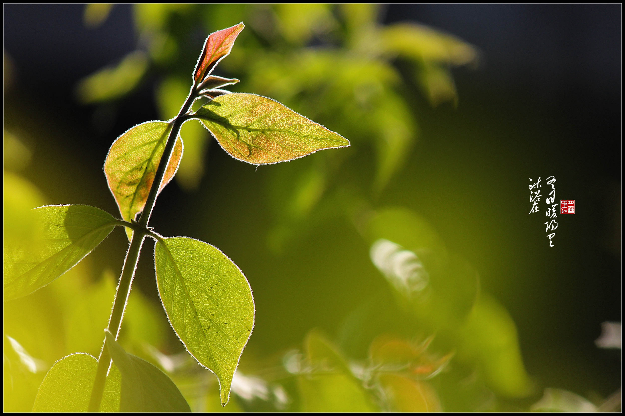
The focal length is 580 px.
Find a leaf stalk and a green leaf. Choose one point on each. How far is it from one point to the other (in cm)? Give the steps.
Leaf stalk: pixel (134, 255), depth ≈ 14.0 cm
Green leaf: pixel (205, 304), depth ≈ 15.0 cm
Gap across the image ≈ 2.0 cm
Depth gap = 15.0 − 14.0 = 1.0 cm
Total distance = √(gap across the image² + depth gap²) = √(2.0² + 1.0²) = 2.2 cm
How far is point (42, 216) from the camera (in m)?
0.146
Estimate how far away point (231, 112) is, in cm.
14.8
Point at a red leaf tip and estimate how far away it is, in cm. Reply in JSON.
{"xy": [216, 50], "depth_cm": 14.6}
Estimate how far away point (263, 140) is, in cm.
14.7
